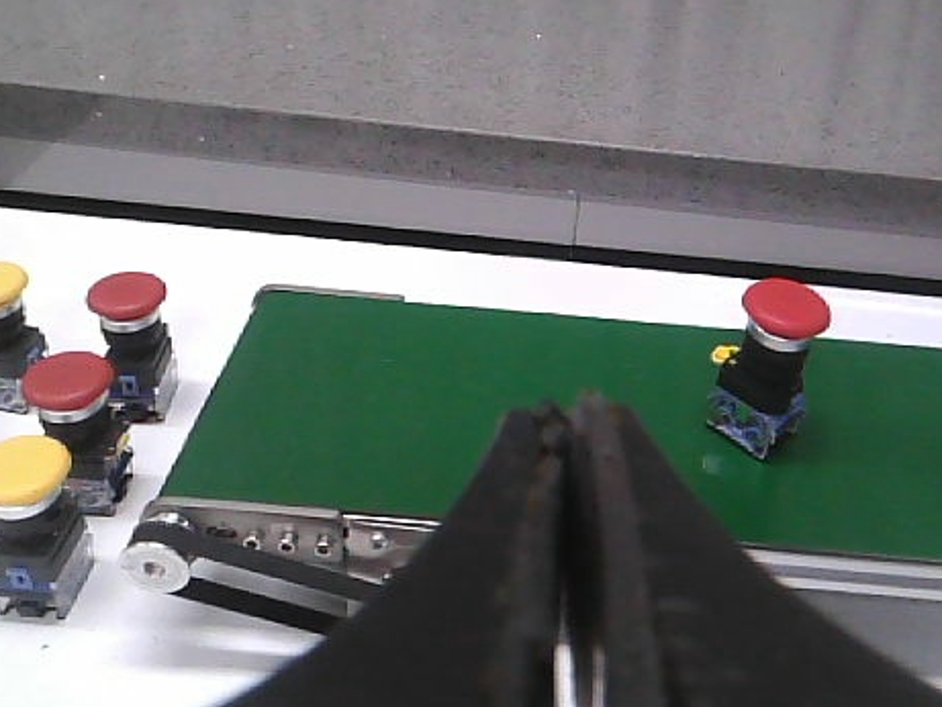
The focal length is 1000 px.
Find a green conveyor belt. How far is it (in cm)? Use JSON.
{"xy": [362, 405], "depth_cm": 46.4}
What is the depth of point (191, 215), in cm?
71.4
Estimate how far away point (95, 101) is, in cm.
66.0
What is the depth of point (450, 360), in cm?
49.8
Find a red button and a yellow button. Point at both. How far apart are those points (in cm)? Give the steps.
Red button: at (789, 309), depth ~ 42.5 cm
Yellow button: at (21, 470), depth ~ 40.5 cm
Offset across the image ~ 32.0 cm
Depth offset = 42.5 - 40.5 = 2.0 cm
Total distance = sqrt(offset across the image**2 + depth offset**2) = sqrt(32.0**2 + 2.0**2) = 32.1 cm
